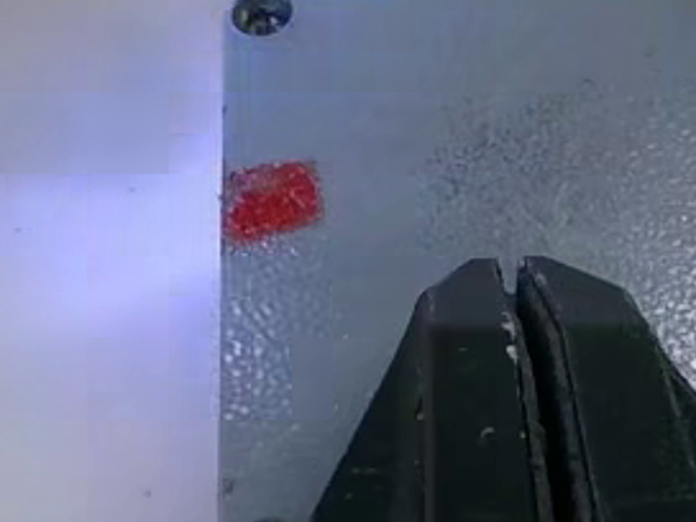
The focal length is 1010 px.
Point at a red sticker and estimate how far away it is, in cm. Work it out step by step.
Location: (269, 200)
Opposite edges: (223, 210), (321, 191)
Apparent size = √((321 - 223)² + (210 - 191)²) = 100 px
Physical size ≈ 1.1 cm
Distance from the camera = focal length × physical size / apparent size = 1010 × 1.1 / 100 = 11.1 cm
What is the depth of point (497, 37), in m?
0.121
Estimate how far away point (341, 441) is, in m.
0.094
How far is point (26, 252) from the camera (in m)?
0.158
